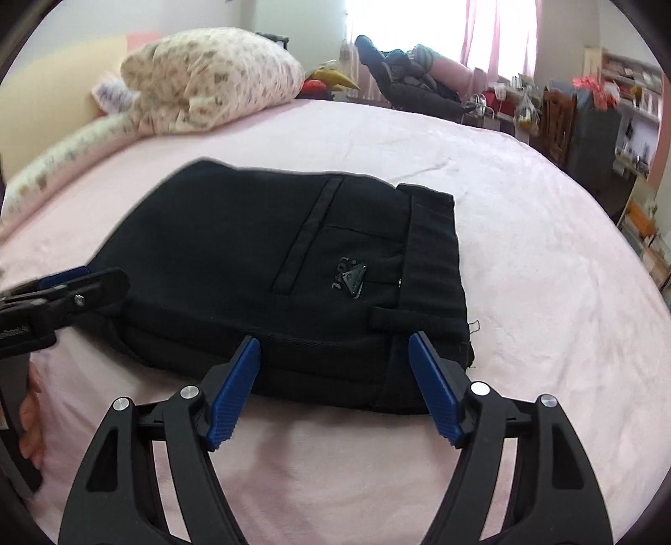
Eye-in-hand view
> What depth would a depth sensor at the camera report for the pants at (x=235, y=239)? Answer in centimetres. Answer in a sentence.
The distance between the camera and the pants at (x=235, y=239) comes out to 17.6 centimeters.
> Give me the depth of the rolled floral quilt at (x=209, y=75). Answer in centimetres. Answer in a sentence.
The rolled floral quilt at (x=209, y=75) has a depth from the camera of 48.0 centimeters.
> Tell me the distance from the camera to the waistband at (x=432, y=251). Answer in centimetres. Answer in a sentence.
The camera is separated from the waistband at (x=432, y=251) by 16.7 centimeters.
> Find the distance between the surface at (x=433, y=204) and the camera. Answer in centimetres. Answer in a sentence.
The surface at (x=433, y=204) sits 20.8 centimeters from the camera.
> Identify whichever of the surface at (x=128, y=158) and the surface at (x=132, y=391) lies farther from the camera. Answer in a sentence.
Depth comparison of the surface at (x=128, y=158) and the surface at (x=132, y=391): the farther is the surface at (x=128, y=158).
